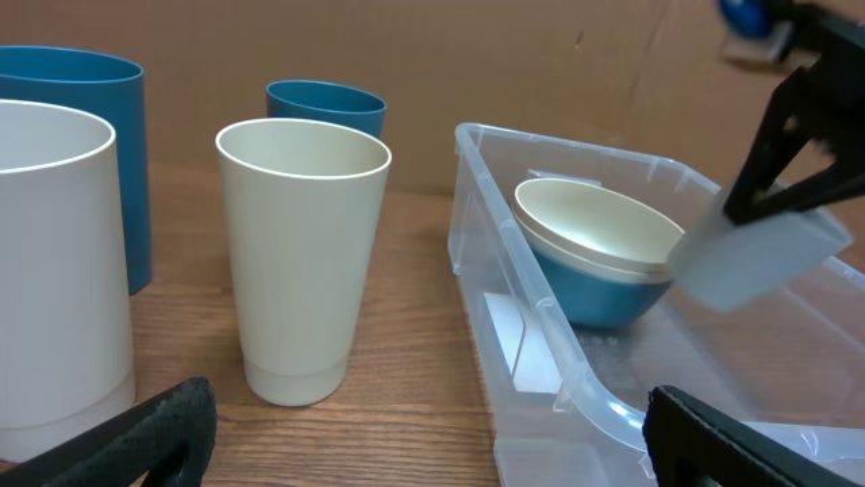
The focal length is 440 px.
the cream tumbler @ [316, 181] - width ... 7.4 centimeters
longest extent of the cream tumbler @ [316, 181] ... 17.7 centimeters
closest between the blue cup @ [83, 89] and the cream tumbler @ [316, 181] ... the cream tumbler
